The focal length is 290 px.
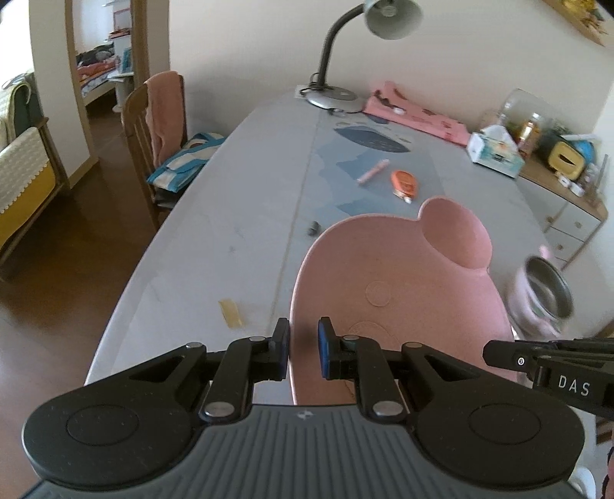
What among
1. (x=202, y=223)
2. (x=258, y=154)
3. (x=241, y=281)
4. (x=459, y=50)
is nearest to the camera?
(x=241, y=281)

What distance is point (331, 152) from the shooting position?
1.928ft

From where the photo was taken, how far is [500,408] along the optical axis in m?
0.051

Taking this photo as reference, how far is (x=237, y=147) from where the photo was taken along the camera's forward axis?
559 mm

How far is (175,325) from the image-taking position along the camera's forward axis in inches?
11.96

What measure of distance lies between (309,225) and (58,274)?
4.721ft

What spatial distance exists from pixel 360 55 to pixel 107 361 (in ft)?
3.550

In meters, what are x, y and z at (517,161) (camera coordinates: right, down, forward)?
(0.624, -0.275, 0.636)

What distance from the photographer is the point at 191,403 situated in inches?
2.79

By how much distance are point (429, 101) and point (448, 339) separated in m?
1.027

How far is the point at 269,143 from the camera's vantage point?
57.8 cm

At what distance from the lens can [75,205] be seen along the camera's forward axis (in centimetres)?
139.0

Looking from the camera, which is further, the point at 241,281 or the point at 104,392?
the point at 241,281

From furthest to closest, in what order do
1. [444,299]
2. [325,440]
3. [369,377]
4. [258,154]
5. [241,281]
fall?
[258,154] > [241,281] > [444,299] > [369,377] > [325,440]

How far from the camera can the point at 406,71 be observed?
82.9 centimetres

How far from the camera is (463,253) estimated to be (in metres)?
0.196

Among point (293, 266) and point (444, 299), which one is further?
point (293, 266)

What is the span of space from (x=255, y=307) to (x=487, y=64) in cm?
111.8

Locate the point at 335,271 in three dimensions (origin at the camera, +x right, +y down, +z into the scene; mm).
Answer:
(20, 10, 180)

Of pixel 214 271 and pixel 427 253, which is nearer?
pixel 427 253

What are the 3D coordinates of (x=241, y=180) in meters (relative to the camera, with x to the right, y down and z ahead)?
(-0.109, -0.131, 0.485)

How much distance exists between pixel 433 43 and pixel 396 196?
0.714 metres

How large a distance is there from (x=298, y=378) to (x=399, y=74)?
1.060m
